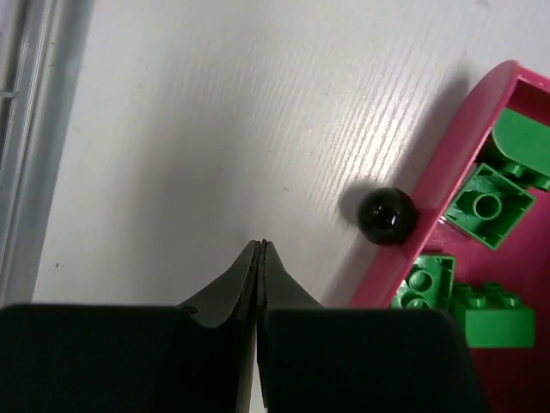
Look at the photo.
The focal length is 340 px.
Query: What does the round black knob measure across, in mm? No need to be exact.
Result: 28 mm
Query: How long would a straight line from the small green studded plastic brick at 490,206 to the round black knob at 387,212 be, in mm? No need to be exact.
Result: 52 mm
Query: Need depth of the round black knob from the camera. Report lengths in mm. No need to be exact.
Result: 161 mm
